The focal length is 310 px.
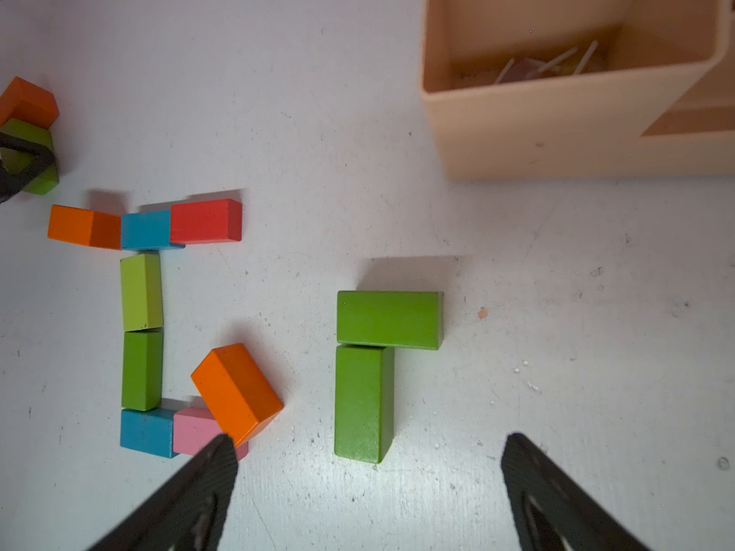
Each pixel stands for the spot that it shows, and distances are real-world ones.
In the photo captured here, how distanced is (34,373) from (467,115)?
478 mm

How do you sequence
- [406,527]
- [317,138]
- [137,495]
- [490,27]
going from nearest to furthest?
[490,27] < [406,527] < [317,138] < [137,495]

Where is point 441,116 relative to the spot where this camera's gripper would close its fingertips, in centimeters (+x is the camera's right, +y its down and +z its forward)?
(2.7, -10.8, 2.5)

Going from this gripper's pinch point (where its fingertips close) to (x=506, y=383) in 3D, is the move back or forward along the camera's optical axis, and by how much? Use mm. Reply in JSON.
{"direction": "forward", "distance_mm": 87}

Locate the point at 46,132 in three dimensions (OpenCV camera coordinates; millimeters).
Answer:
(-352, -146, 344)

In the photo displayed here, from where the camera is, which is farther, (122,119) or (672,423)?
(122,119)

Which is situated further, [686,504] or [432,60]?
[686,504]

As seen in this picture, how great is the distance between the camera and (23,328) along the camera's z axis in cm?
34.6

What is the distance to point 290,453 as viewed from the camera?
0.229m

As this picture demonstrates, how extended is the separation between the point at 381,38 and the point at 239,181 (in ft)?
0.484

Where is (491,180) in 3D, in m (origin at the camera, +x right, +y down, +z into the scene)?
(0.077, -0.055, 0.190)

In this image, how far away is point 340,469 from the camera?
21.5 cm

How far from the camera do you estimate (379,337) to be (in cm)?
17.8

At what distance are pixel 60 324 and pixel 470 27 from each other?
1.441 ft

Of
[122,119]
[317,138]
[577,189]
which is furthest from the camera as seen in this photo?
[122,119]

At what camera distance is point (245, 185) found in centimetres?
25.3

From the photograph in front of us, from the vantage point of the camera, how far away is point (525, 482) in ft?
0.266

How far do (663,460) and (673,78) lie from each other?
170 mm

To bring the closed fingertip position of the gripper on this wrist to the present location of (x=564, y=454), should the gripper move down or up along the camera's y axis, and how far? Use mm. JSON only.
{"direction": "down", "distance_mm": 43}

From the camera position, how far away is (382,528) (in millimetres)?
203

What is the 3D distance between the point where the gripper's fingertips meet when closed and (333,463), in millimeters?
144

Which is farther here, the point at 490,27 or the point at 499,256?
the point at 499,256

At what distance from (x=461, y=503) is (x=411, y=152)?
0.210m

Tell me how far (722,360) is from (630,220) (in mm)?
76

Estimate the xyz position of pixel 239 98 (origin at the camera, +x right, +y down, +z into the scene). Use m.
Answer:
(-0.107, -0.138, 0.259)

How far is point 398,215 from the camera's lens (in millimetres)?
208

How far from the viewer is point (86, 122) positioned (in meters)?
0.325
